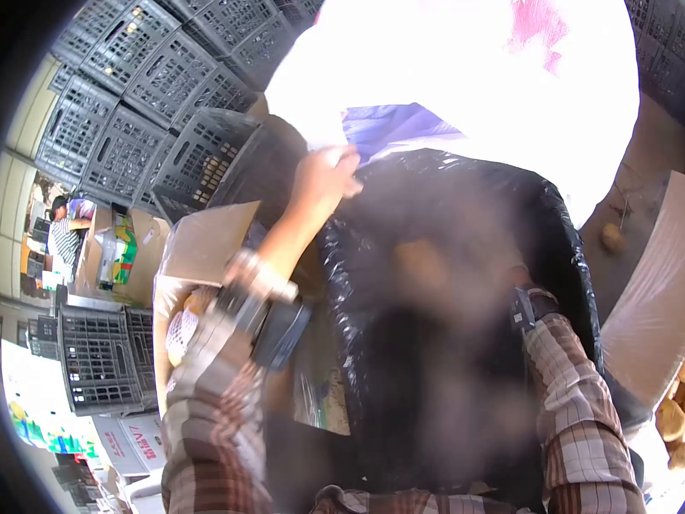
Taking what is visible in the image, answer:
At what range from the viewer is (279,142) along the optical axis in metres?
0.540

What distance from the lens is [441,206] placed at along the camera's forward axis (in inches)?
18.23

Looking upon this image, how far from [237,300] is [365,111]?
409mm

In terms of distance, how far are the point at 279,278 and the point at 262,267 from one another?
2.0 cm

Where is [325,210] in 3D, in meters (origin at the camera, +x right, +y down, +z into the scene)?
(-0.019, -0.051, 0.282)

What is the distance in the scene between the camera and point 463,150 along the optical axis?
0.327 metres

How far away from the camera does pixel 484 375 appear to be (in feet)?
1.569

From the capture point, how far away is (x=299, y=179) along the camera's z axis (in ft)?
0.930

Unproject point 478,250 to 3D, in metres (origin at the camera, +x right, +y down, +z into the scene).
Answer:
(0.264, -0.016, 0.464)

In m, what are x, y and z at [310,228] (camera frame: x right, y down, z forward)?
(-0.034, -0.029, 0.276)

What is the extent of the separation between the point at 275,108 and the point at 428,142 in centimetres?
23.4

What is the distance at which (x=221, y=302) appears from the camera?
23.0cm

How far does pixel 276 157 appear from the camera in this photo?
54.8 cm

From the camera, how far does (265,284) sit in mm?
248

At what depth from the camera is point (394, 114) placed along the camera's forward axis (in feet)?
1.467
